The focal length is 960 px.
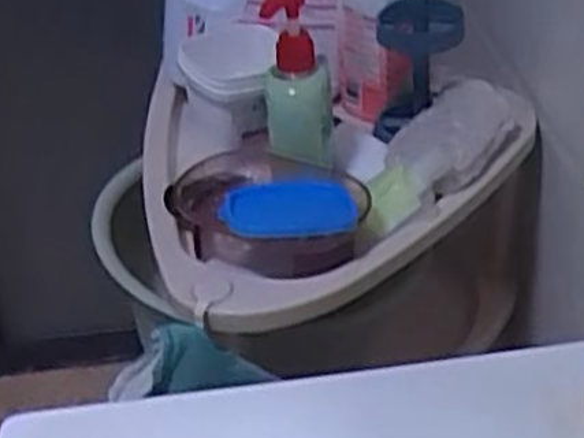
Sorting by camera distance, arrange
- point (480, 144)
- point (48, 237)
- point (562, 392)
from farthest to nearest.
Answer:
point (48, 237)
point (480, 144)
point (562, 392)

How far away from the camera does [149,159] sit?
3.419ft

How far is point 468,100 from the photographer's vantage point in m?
0.866

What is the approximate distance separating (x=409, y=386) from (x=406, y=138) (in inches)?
11.61

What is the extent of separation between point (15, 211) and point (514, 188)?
111.2 centimetres

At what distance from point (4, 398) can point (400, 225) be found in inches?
54.65

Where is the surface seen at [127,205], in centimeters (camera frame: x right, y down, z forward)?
(-15.7, -1.3, 92.8)

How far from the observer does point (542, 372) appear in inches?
24.02

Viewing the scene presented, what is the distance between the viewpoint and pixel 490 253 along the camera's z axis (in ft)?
3.366

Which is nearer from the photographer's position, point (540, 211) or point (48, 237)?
point (540, 211)

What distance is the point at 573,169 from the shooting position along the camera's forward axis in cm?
88.9

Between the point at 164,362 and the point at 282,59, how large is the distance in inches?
11.16

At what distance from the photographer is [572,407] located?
58.0cm

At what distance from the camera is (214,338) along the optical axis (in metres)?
0.709

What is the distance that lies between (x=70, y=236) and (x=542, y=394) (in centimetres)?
127.5

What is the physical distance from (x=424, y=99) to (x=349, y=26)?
109mm

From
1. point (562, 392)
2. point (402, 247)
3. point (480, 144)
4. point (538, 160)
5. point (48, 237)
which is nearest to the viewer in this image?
point (562, 392)

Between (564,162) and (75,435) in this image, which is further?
(564,162)

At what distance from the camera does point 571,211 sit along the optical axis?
3.039ft

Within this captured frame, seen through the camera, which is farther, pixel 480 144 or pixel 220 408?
pixel 480 144

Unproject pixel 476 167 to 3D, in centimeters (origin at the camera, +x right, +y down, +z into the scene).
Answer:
(15.5, -4.3, 80.4)

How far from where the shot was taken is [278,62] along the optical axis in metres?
0.808

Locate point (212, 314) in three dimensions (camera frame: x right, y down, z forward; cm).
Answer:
(-5.6, 6.7, 68.5)
